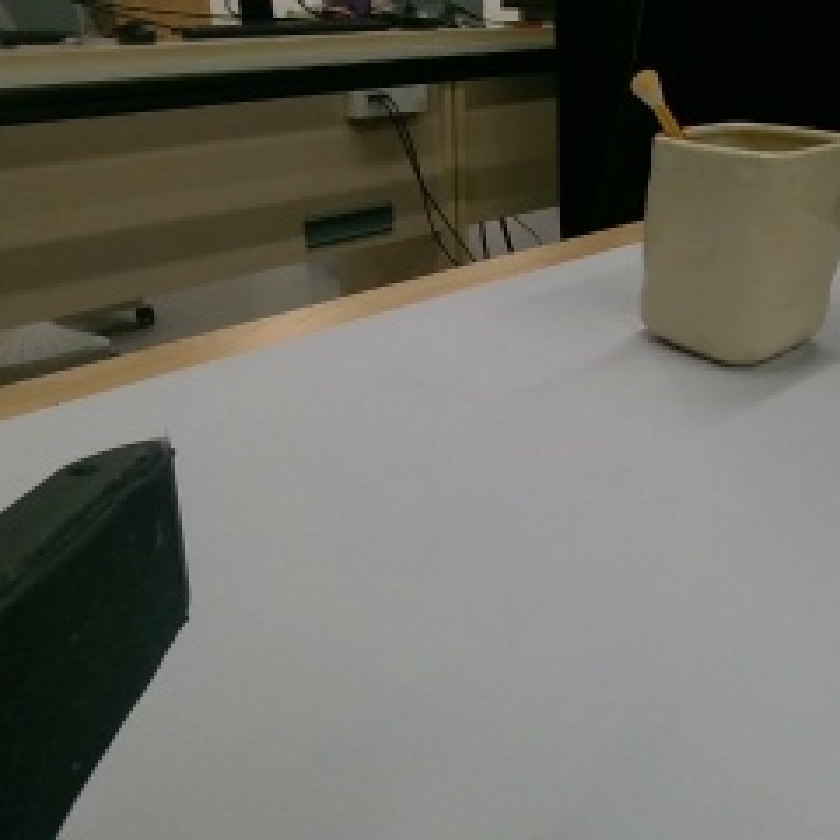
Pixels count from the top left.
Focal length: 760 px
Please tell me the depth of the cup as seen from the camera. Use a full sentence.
The cup appears at a camera distance of 13.5 inches.

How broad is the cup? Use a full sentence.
Measured across, the cup comes to 3.8 inches.

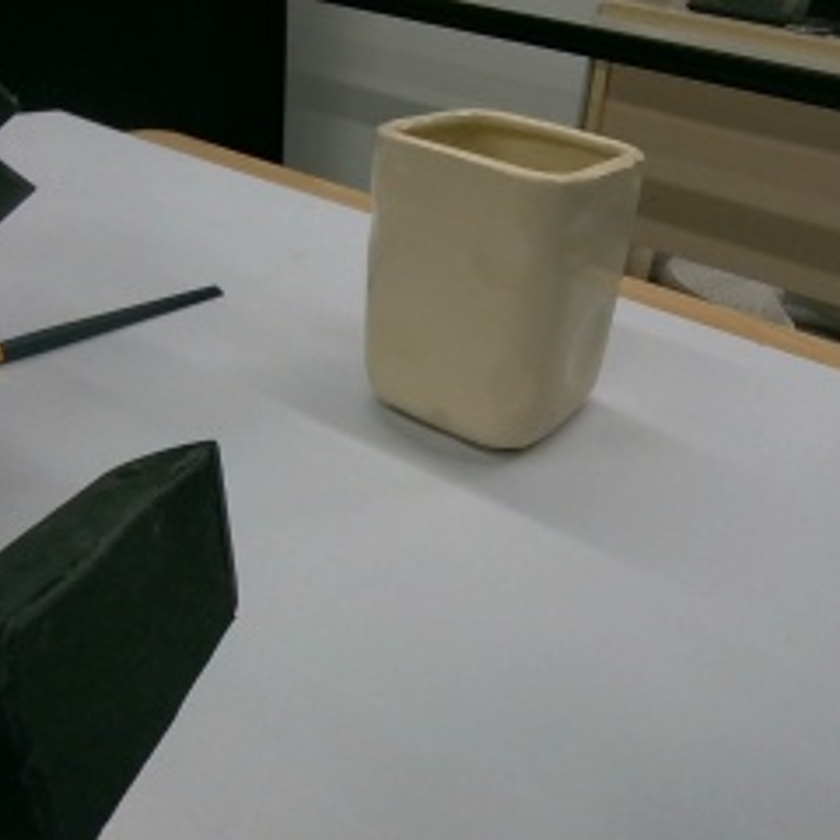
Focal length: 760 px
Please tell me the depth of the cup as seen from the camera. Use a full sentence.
The cup appears at a camera distance of 9.3 inches.

